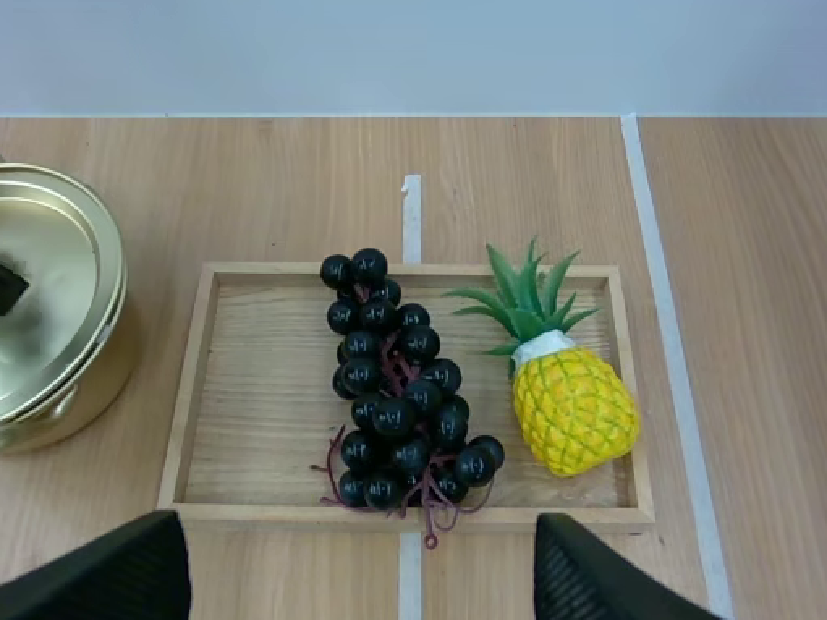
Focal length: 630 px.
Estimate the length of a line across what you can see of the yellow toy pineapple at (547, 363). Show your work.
True size ≈ 12.0 cm
Edges: (508, 263), (589, 468)
Size in the image = √((589 − 508)² + (468 − 263)²) = 220 px
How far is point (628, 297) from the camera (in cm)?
41.1
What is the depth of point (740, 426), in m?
0.374
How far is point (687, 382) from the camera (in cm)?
38.6
